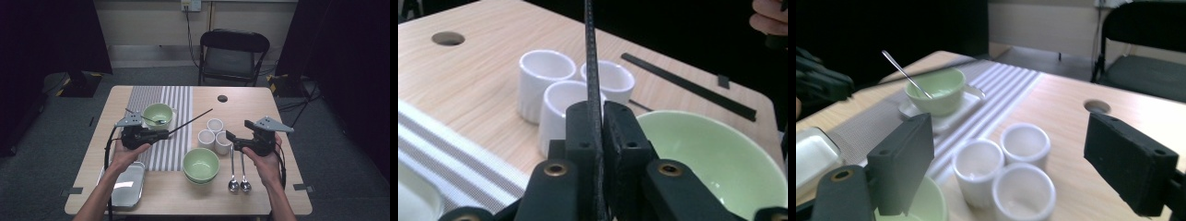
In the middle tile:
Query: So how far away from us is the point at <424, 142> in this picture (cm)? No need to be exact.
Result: 27 centimeters.
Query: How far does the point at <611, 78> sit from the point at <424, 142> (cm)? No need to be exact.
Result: 22 centimeters.
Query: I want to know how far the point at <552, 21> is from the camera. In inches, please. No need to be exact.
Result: 23 inches.
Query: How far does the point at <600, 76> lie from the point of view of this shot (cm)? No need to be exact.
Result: 35 centimeters.
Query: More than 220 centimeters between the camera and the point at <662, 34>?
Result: No.
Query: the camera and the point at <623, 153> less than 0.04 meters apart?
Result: No.
